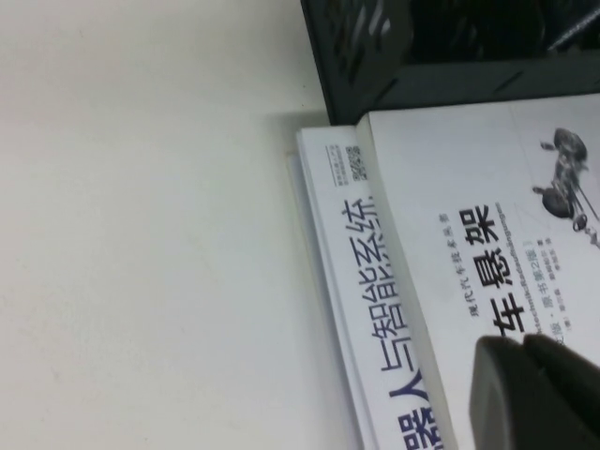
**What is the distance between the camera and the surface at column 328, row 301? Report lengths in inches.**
about 12.5 inches

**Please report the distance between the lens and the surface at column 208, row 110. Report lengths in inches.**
about 13.3 inches

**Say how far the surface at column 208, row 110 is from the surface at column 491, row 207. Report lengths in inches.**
about 7.0 inches

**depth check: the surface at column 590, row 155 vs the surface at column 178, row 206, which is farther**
the surface at column 590, row 155

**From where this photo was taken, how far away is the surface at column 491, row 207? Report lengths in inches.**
about 13.1 inches

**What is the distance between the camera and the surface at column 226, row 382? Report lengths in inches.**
about 11.6 inches

